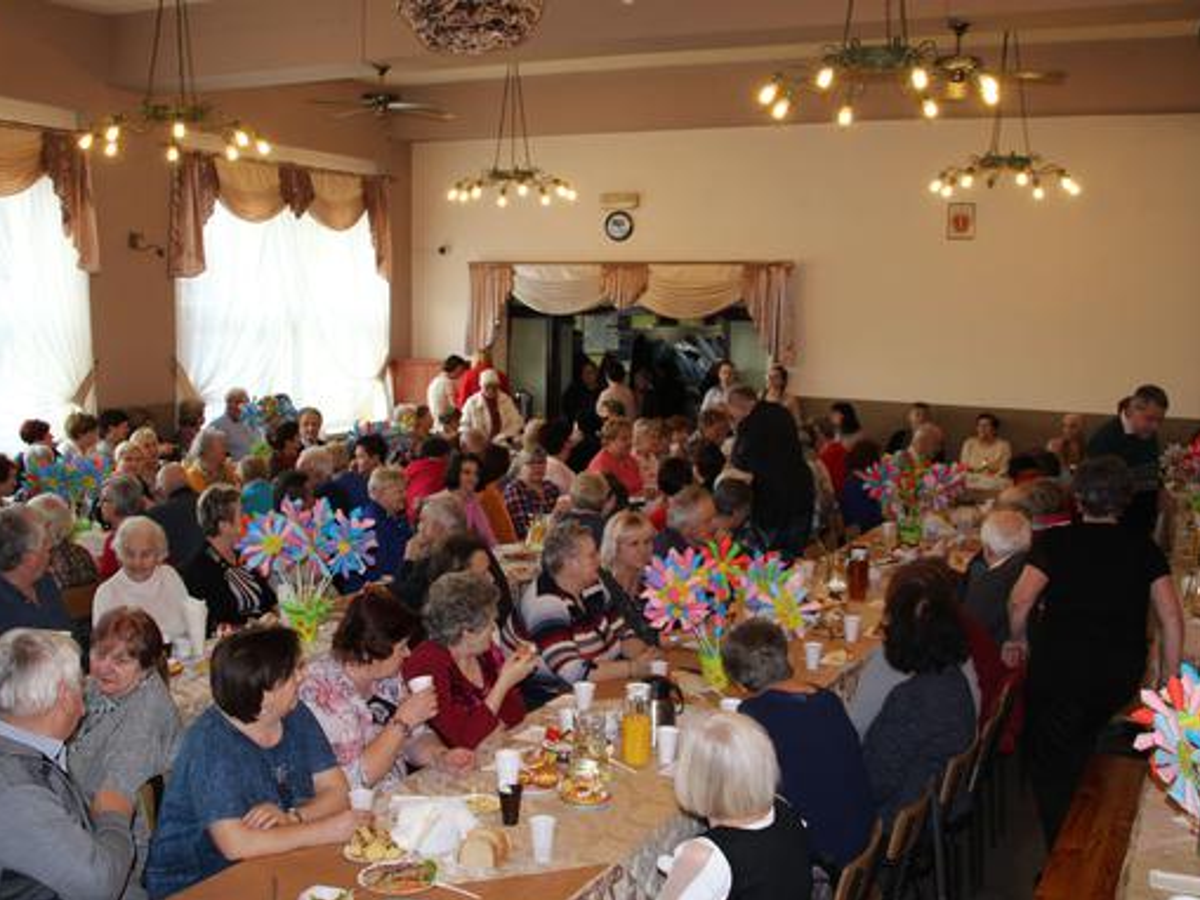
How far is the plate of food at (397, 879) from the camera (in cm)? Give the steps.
Endpoints: (357, 877), (437, 877)
Real size ≈ 18.2 cm
Size in pixels = 437 - 357 = 80 px
Focal length ≈ 1310 px
Depth = focal length · real size / size in pixels = 1310 · 18.2 / 80 = 298.0 cm
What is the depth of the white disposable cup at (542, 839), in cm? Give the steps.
Endpoints: (542, 813), (542, 865)
Real size ≈ 12.1 cm
Size in pixels = 865 - 813 = 52 px
Depth = focal length · real size / size in pixels = 1310 · 12.1 / 52 = 304.8 cm
